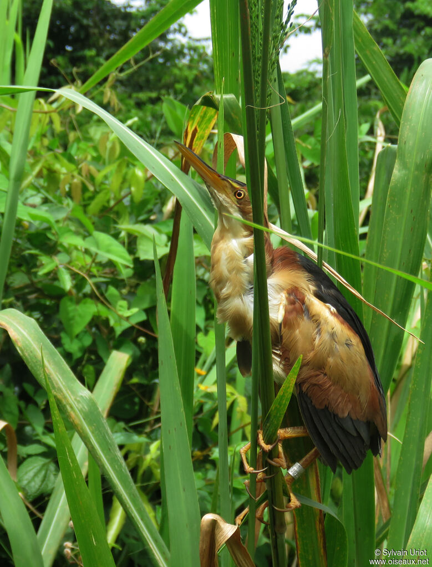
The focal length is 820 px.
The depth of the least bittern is 45 centimeters.
